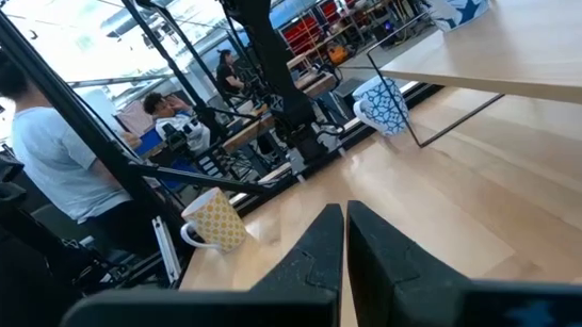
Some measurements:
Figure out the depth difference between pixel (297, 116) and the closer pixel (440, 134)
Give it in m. The gap is 0.160 m.
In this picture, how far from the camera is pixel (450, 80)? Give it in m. Close to 0.321 m.
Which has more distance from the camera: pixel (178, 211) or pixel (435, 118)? Pixel (178, 211) sits farther back.
